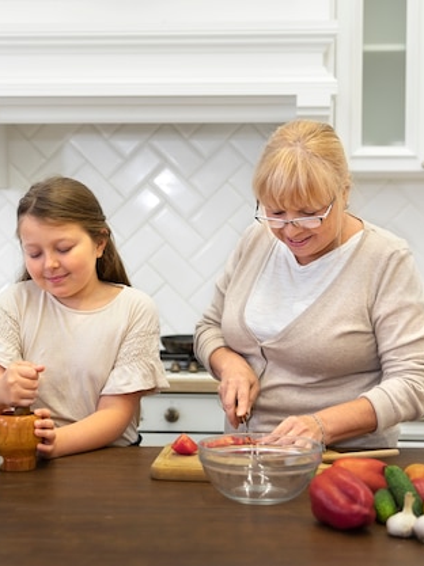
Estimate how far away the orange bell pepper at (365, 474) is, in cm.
152.4
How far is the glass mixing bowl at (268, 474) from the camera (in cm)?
154.2
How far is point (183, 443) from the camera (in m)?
1.785
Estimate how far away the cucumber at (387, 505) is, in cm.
142.6
